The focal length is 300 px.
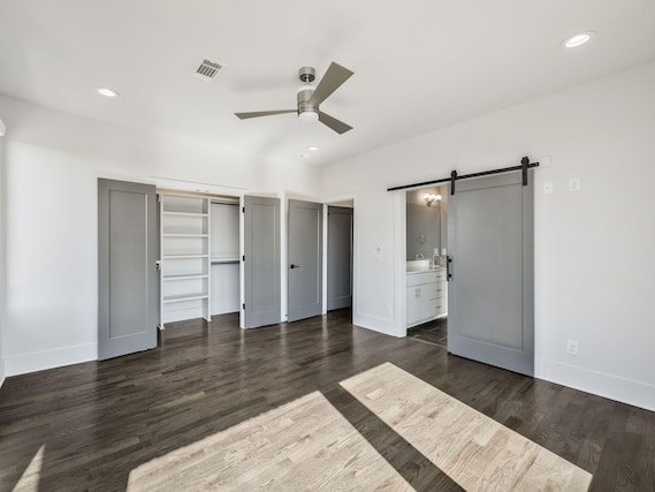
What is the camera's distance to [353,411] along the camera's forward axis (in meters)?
2.37

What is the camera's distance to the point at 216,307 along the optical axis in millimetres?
5394

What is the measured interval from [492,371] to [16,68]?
5.23 metres

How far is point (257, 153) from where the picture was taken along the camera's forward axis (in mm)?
4726

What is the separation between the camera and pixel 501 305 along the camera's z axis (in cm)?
331

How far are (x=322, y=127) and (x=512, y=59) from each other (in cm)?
198

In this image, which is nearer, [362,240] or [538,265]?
[538,265]

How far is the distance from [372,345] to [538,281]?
78.4 inches

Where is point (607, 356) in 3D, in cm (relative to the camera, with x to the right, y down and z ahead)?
(241, 96, 271)

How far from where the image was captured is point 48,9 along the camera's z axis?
1757 mm

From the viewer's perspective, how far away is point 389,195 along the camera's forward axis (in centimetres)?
445

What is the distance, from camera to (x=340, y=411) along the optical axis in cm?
236

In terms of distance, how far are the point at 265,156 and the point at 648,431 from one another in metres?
5.07

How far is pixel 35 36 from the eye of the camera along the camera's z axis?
6.51 feet

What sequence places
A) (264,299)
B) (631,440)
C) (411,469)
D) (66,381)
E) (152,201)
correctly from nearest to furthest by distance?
(411,469), (631,440), (66,381), (152,201), (264,299)

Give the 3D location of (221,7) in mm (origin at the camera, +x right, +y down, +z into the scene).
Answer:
(-653, -1460, 1786)

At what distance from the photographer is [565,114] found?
2.92m

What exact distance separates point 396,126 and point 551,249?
2138 millimetres

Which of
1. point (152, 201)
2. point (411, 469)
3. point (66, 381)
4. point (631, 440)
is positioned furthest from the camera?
point (152, 201)

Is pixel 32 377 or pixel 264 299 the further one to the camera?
pixel 264 299

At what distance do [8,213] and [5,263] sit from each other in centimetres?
50

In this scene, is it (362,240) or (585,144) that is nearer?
(585,144)

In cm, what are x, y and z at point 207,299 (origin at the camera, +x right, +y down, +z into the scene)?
(-207, 91, 499)
